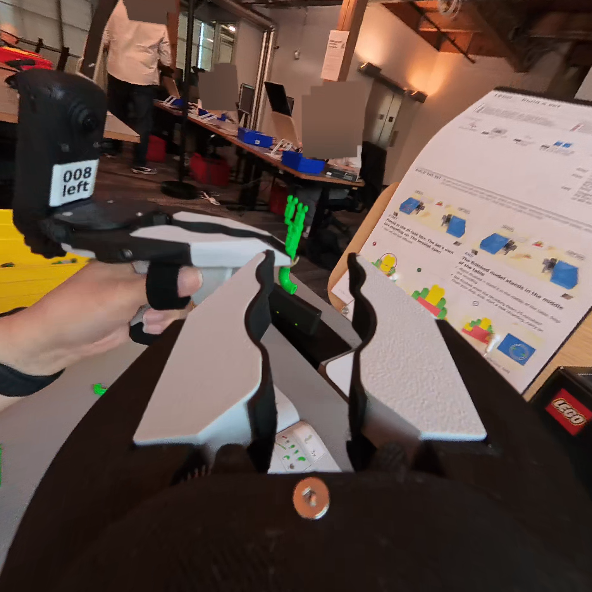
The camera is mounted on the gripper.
how much deeper in the frame is the spot at x=468, y=207 than the spot at x=104, y=120
Measure in cm.
Depth-wise, the spot at x=468, y=207 exceeds the spot at x=104, y=120 by 17.6 centimeters.
Give the depth of the spot at x=307, y=439 relative to the camera. Measure in cm.
The distance from the camera to the spot at x=307, y=439 comes out to 42.7 centimeters.
Which has the larger depth value, the spot at x=455, y=440 or the spot at x=82, y=63?
Ranking the spot at x=455, y=440 and the spot at x=82, y=63 by depth, the farther comes out as the spot at x=82, y=63.
What depth would a depth sensor at the camera report for the spot at x=545, y=414 in cm?
The distance from the camera to the spot at x=545, y=414 is 24.8 centimeters.
Estimate the camera's range to the spot at x=506, y=341. Measure in cm.
The depth of the spot at x=506, y=341 is 34.8 centimeters.
Based on this photo, what's the distance between the spot at x=506, y=341 and the spot at x=82, y=63 in cm?
The spot at x=506, y=341 and the spot at x=82, y=63 sit about 238.3 centimeters from each other.
